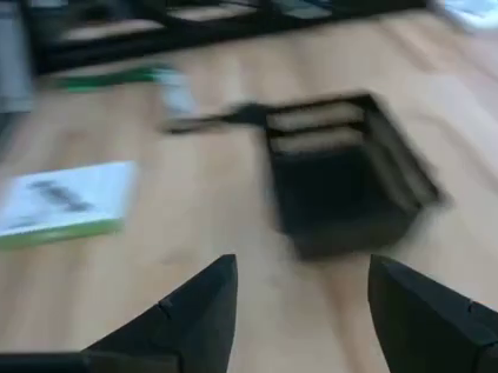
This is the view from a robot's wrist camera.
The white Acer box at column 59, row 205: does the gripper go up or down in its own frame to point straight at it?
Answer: Down.
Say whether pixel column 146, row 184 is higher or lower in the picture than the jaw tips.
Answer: Higher.
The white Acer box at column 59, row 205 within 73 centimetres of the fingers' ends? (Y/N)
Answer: Y.
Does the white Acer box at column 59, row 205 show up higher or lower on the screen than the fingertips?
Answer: Higher.
